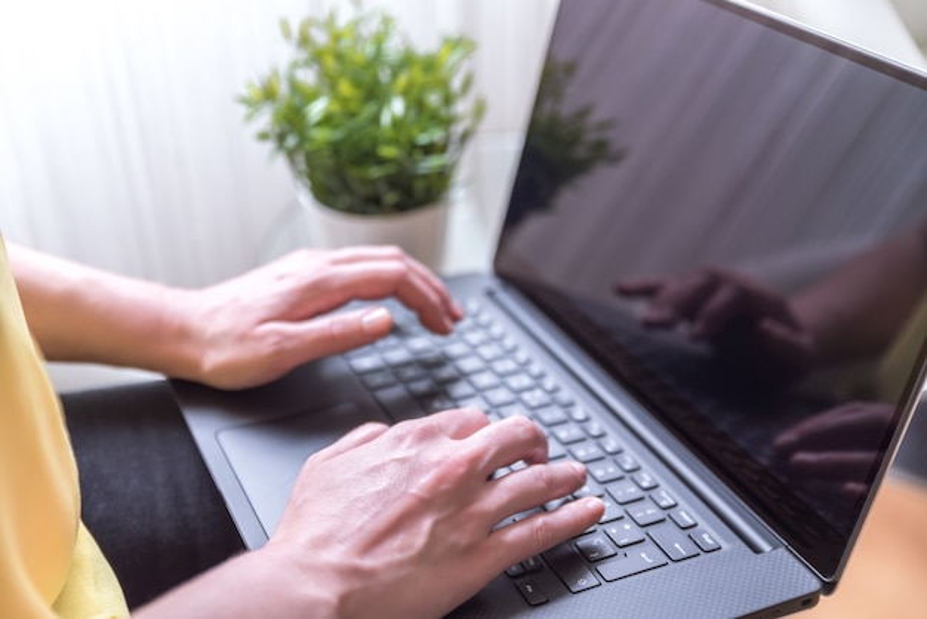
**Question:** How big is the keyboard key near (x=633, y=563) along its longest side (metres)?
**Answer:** 0.032 m

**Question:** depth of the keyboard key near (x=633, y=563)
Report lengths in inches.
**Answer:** 31.0 in

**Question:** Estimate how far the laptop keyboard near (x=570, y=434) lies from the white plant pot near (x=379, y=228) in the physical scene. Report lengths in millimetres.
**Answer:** 243 mm

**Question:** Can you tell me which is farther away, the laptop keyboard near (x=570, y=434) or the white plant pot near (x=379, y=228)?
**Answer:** the white plant pot

